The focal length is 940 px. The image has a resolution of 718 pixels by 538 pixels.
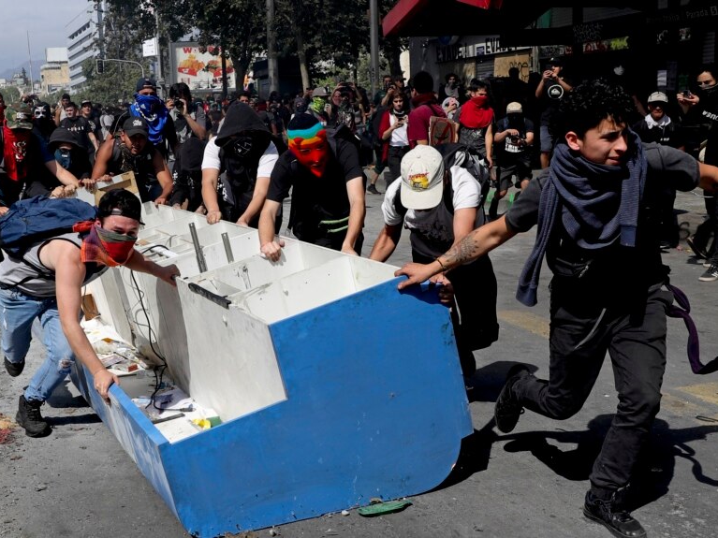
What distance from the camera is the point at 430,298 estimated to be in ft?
13.9

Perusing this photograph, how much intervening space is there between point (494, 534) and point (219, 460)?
120 cm

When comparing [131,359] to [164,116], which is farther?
[164,116]

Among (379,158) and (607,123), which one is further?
(379,158)

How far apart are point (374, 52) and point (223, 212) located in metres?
14.2

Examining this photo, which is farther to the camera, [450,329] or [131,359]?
[131,359]

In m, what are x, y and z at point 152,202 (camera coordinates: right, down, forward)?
(-1.85, -0.59, 8.40)

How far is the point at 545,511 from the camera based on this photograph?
4.17m

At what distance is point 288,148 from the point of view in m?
6.10

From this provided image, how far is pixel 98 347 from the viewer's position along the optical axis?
6.81 metres

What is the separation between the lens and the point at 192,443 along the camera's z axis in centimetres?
391

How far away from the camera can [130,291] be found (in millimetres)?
6331

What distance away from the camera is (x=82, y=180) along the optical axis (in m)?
8.28

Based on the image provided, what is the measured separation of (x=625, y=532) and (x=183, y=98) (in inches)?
395

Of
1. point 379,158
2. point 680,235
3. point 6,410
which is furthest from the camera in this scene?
point 379,158

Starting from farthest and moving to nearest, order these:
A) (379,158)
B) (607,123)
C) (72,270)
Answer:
(379,158)
(72,270)
(607,123)

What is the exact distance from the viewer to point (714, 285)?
8734 millimetres

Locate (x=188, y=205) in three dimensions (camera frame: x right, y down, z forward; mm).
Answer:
(-1642, -614, 9059)

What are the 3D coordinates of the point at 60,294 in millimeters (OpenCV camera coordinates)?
(-1505, 127, 4745)

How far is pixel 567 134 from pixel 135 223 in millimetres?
2318

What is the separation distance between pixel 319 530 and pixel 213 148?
158 inches

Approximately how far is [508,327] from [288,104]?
24.3 m

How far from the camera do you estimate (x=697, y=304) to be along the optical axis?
26.4 ft
